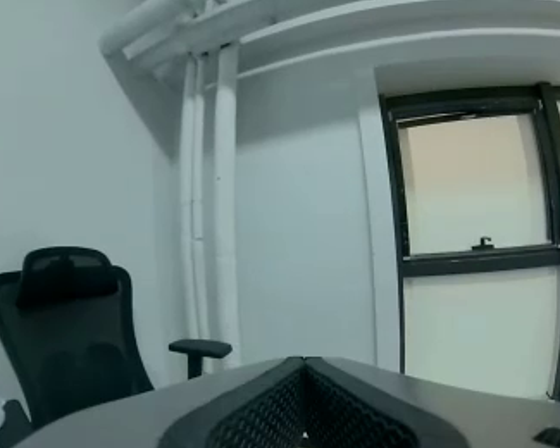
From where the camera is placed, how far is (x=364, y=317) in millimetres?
976

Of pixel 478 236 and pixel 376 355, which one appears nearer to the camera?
pixel 376 355

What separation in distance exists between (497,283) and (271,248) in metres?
1.109

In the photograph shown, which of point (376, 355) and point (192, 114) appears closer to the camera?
point (376, 355)

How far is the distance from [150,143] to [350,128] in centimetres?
98.1

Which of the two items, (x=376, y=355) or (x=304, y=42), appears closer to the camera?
(x=376, y=355)

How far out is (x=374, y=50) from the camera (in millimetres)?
1005

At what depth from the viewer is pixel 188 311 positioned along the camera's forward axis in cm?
102.4

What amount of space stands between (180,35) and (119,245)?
96.6 cm

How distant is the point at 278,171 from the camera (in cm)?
115.2

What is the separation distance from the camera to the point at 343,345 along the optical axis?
3.280 feet

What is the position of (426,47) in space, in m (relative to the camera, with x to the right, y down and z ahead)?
(0.628, -0.783, 0.919)

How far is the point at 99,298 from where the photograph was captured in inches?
31.80

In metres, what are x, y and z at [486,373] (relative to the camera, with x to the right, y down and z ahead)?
(1.039, 0.757, 0.981)

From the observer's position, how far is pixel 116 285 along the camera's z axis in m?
0.852

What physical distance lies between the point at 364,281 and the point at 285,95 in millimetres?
912

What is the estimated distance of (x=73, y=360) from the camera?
65.3cm

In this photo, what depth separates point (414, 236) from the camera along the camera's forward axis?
1211mm

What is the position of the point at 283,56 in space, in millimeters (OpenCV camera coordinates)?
(9, -842, 1181)

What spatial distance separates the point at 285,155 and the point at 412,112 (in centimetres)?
70.5

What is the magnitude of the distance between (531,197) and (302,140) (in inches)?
46.86
